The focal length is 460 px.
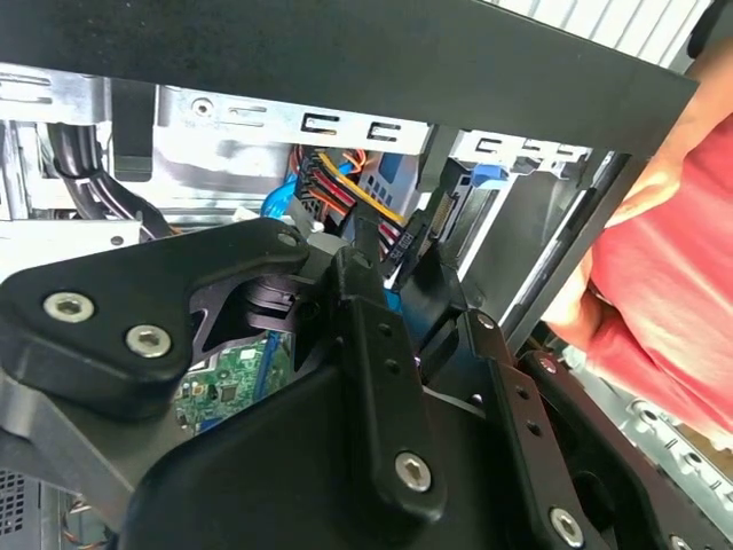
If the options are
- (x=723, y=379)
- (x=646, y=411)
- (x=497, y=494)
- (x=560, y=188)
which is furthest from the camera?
(x=646, y=411)

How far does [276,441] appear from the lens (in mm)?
70

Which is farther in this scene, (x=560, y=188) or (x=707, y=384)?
(x=707, y=384)

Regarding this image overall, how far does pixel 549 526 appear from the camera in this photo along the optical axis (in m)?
0.067

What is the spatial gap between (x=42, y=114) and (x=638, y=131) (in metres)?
0.216

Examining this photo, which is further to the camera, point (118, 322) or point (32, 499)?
point (32, 499)

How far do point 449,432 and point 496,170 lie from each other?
0.455 feet

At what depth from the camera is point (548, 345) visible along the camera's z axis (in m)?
2.413

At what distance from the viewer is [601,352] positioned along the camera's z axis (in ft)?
2.462

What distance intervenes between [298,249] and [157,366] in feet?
0.167

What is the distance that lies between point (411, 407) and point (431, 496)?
0.052 ft

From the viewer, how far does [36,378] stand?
6.5 cm

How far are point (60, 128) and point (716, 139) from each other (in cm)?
72.3

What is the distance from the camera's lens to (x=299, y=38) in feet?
0.360

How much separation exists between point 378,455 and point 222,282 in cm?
4.8

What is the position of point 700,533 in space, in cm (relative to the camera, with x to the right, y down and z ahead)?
(6.1, 4.8, 8.2)

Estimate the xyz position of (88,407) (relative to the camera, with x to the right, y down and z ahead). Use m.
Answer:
(-0.041, 0.020, 0.067)

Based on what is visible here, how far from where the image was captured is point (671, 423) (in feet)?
7.194

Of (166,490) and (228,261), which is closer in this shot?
(166,490)

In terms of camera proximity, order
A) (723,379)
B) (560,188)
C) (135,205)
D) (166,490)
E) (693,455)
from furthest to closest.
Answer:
(693,455), (723,379), (560,188), (135,205), (166,490)

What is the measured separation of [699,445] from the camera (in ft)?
6.659

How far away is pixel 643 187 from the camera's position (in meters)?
0.452

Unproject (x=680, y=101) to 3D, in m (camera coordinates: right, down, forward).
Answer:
(0.140, -0.075, 0.198)
